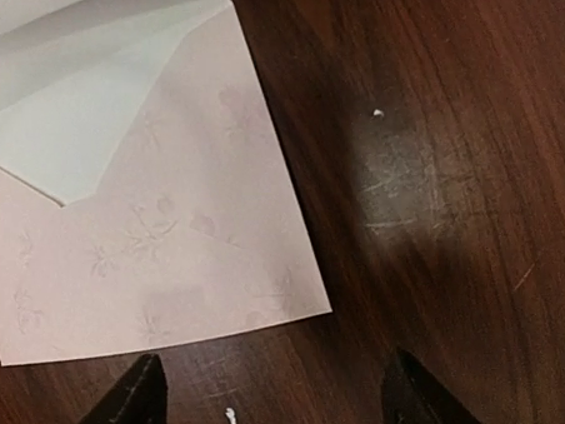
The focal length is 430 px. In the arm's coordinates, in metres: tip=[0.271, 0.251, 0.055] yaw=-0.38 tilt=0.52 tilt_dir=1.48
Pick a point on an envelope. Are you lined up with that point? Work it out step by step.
Envelope: pixel (126, 212)
Going straight down, the gripper lands at: (296, 319)
Error right in the image: about -0.062 m
Error up in the image: about 0.038 m
Image right, in the arm's axes = (cos(yaw), sin(yaw)) = (cos(-0.38), sin(-0.38)) = (0.929, -0.371)
Image up, in the arm's axes = (-sin(yaw), cos(yaw)) = (0.371, 0.929)
Move = error right * image right + error up * image up = -0.062 * (0.929, -0.371) + 0.038 * (0.371, 0.929) = (-0.044, 0.058) m
Goal = tip + move = (0.271, 0.251) + (-0.044, 0.058) = (0.227, 0.309) m
Length of the move = sqrt((-0.044)^2 + 0.058^2) = 0.073 m
Lined up (within 0.02 m)? 0.073 >= 0.02, so no
